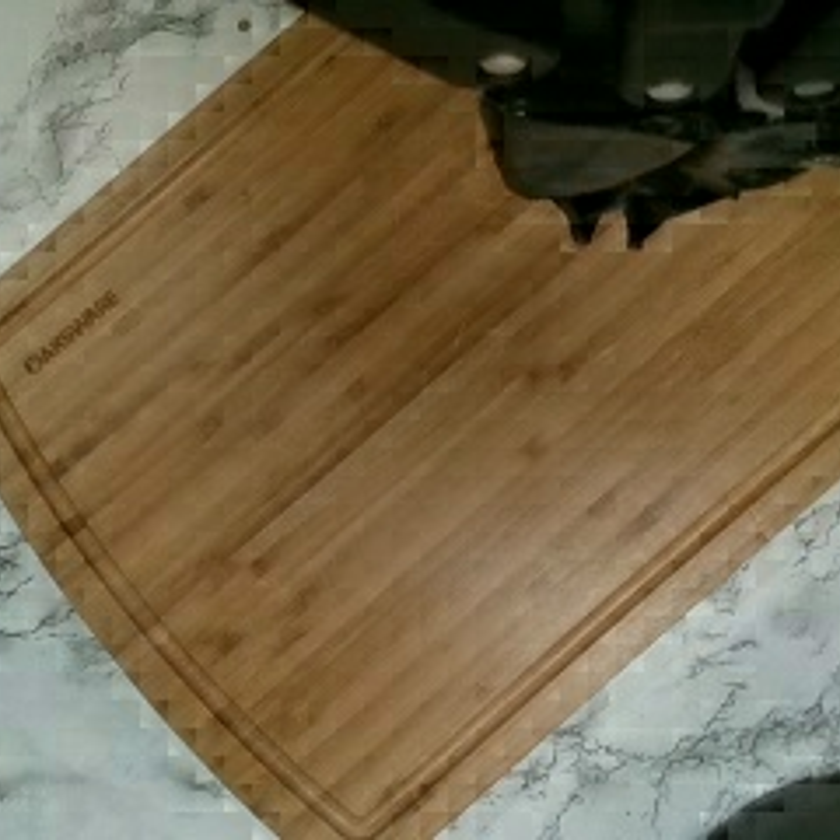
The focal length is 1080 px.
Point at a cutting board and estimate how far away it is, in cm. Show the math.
Position in the image: (453, 474)
Endpoints: (215, 93), (678, 618)
Size in pixels = sqrt((678 - 215)**2 + (618 - 93)**2) = 700 px
Physical size ~ 29.7 cm
Distance from the camera = focal length * physical size / size in pixels = 1080 * 29.7 / 700 = 45.8 cm
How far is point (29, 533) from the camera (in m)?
0.459
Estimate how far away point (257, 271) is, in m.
0.460
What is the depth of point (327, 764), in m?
0.432
